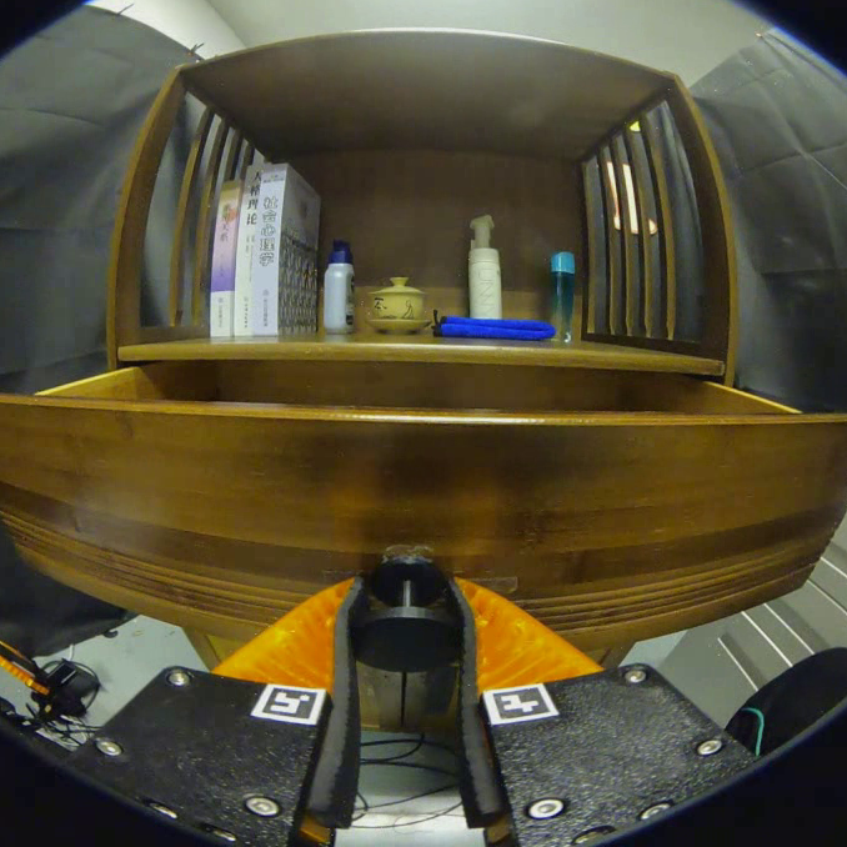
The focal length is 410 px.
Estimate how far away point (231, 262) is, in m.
0.444
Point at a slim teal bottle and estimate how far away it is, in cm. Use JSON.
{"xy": [564, 292], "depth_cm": 51.2}
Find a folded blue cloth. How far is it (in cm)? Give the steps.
Pixel: (495, 327)
Edges: (436, 327), (554, 333)
Apparent size = √((554 - 436)² + (333 - 327)²) = 118 px
True size ≈ 13.9 cm
Depth = focal length · true size / apparent size = 410 · 13.9 / 118 = 48.3 cm
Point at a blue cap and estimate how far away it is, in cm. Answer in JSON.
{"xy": [340, 252], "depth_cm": 48.9}
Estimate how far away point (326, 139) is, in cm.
49.8
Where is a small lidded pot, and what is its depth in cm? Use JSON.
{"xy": [397, 305], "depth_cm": 50.0}
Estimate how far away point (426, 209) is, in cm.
57.5
